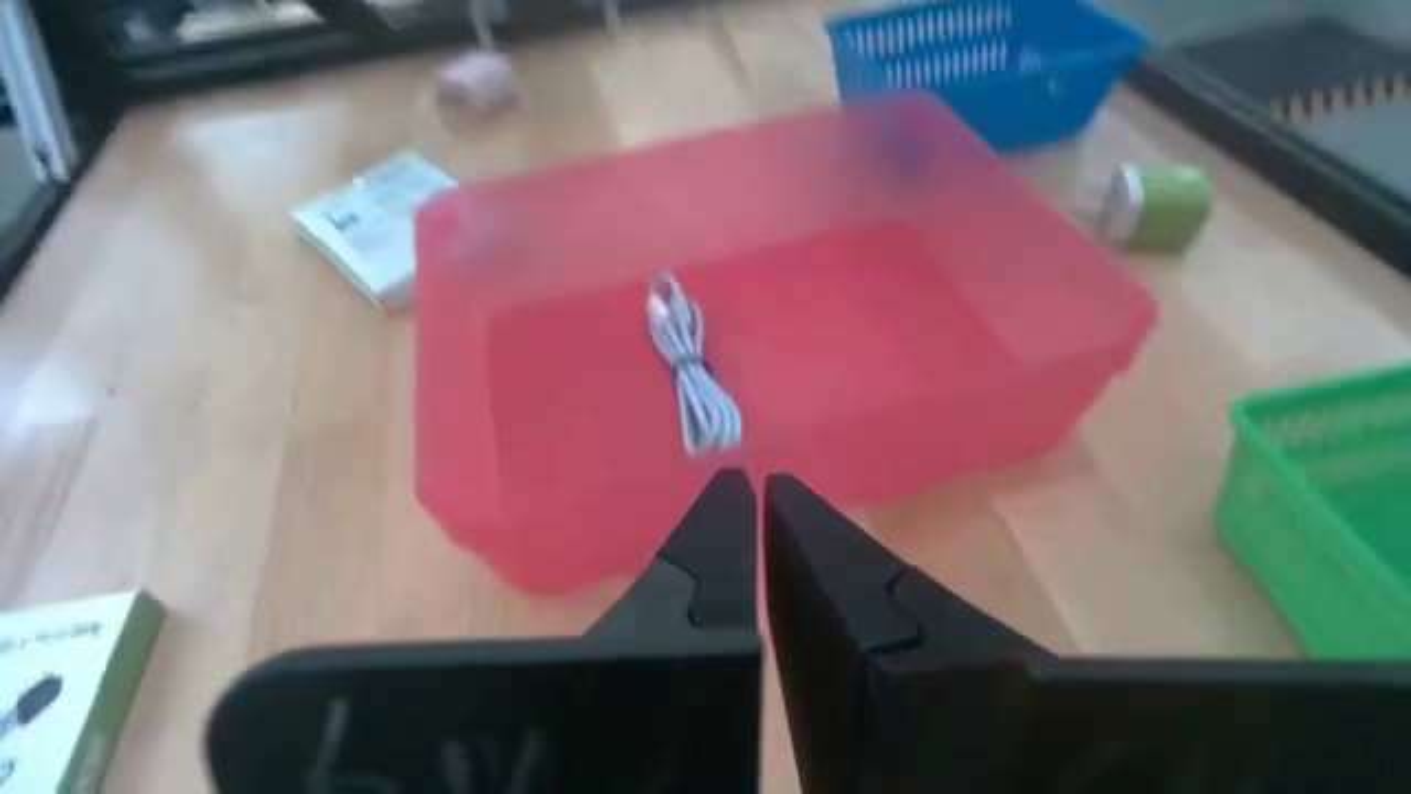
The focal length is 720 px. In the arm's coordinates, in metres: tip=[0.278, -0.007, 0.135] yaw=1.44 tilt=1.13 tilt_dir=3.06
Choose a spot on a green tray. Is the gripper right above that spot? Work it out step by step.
Green tray: at (1315, 497)
Spot straight below the gripper: (789, 791)
Offset right in the picture ≈ 0.158 m
Offset up in the picture ≈ 0.059 m
Picture right, in the arm's axes = (cos(yaw), sin(yaw)) = (cos(1.44), sin(1.44)) = (0.130, 0.991)
Picture up, in the arm's axes = (-sin(yaw), cos(yaw)) = (-0.991, 0.130)
Move = offset right × picture right + offset up × picture up = 0.158 × (0.130, 0.991) + 0.059 × (-0.991, 0.130) = (-0.038, 0.164) m
New position = tip + move = (0.278, -0.007) + (-0.038, 0.164) = (0.240, 0.157) m
Length of the move = √((-0.038)² + 0.164²) = 0.168 m
Lined up (within 0.02 m)? 0.168 ≥ 0.02, so no
